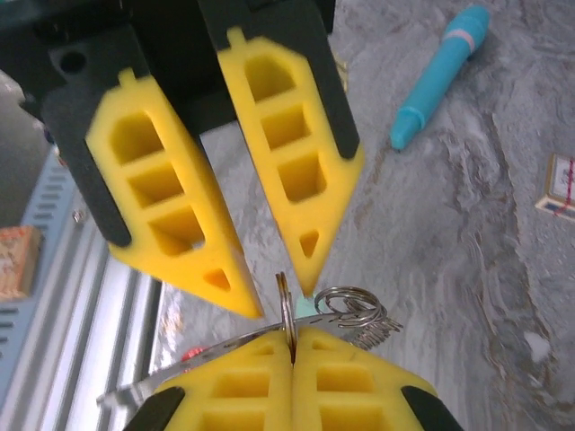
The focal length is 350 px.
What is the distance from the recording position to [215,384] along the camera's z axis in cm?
6.7

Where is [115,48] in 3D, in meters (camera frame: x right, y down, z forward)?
(-0.041, -0.040, 0.083)

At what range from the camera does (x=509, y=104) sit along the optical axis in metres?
0.397

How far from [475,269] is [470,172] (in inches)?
4.14

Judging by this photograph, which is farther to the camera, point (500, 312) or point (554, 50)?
point (554, 50)

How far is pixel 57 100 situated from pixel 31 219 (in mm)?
304

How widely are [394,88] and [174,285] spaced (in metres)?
0.397

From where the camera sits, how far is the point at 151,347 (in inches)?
10.47

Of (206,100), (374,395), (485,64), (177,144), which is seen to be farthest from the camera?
(485,64)

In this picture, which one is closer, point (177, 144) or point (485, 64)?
point (177, 144)

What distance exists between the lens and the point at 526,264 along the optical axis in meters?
0.299

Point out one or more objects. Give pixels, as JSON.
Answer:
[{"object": "keyring", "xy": [346, 304]}]

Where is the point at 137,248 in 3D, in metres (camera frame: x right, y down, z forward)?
(-0.035, 0.008, 0.081)

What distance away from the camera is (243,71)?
8.0cm

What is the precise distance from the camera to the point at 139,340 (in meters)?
0.269

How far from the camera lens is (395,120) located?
0.355m

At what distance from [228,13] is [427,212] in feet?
0.940

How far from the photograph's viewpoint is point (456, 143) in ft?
1.206
